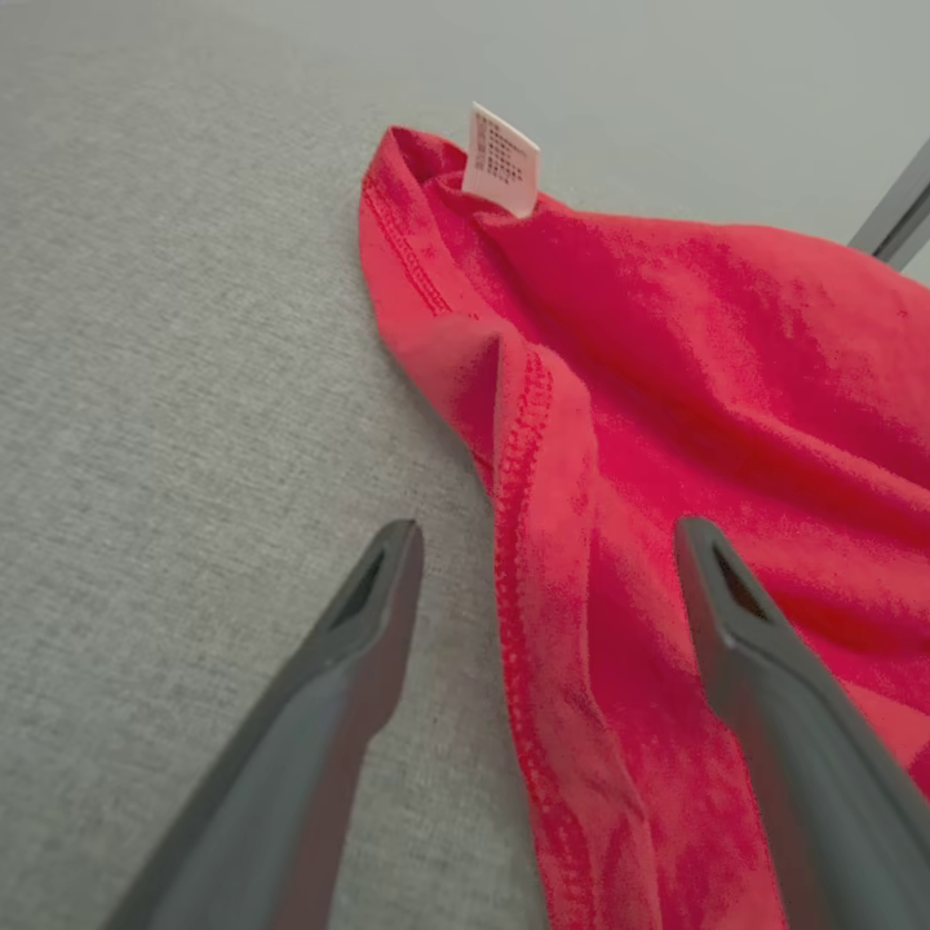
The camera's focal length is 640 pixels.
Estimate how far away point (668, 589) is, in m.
0.139
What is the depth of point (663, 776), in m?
0.121
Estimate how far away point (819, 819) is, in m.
0.060
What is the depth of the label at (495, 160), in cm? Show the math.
Real size ≈ 2.2 cm
Endpoints: (467, 157), (538, 166)
Apparent size = √((538 - 467)² + (166 - 157)²) = 72 px
Depth = focal length · real size / apparent size = 640 · 2.2 / 72 = 19.6 cm
